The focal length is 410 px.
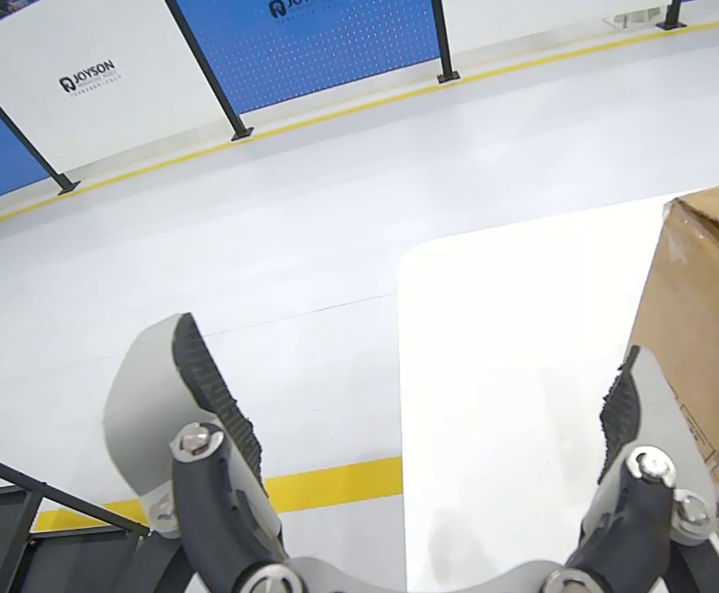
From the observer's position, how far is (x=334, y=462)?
1.06 meters

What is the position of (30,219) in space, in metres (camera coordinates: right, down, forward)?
(-2.129, -0.497, 2.885)

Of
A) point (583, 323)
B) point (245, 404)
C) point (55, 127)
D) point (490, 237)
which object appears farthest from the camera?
point (55, 127)

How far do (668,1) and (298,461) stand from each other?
3.12 metres

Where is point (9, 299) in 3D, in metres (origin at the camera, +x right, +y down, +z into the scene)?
(-1.739, 0.013, 2.193)

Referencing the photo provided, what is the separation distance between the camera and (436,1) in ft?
7.61

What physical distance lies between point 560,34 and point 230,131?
2.18 m

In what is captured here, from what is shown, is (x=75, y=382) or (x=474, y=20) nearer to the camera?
(x=75, y=382)

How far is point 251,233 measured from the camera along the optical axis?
1957 mm

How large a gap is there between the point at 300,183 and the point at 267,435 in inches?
54.12

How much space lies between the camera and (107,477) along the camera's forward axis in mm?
1252

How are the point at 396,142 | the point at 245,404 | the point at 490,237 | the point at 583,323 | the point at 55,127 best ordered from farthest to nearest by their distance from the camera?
the point at 55,127
the point at 396,142
the point at 245,404
the point at 490,237
the point at 583,323

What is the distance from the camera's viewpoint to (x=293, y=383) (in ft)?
4.19

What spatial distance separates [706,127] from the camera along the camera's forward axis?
154.1cm

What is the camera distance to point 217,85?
104.86 inches

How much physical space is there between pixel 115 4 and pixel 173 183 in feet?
3.17

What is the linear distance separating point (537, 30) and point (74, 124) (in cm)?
292.2

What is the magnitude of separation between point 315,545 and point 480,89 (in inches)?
96.47

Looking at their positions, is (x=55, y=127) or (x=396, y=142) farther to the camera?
(x=55, y=127)

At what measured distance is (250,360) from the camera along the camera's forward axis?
4.580 feet

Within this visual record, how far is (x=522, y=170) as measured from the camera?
1702 millimetres

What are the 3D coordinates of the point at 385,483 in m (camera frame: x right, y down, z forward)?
(0.062, 0.462, 0.987)
